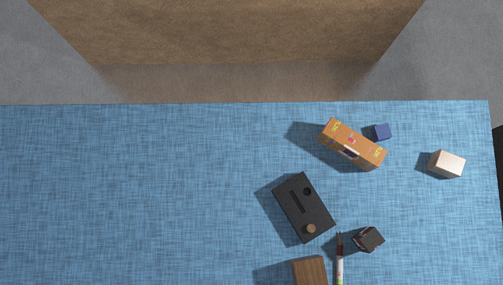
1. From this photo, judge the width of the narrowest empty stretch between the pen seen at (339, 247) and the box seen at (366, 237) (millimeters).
15
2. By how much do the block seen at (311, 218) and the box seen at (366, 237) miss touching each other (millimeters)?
36
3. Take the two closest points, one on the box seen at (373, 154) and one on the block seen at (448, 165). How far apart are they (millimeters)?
86
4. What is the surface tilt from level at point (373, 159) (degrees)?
1
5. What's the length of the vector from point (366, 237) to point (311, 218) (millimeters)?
91
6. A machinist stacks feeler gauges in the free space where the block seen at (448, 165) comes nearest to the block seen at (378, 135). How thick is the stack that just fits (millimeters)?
78
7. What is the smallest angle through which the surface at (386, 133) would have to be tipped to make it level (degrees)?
1
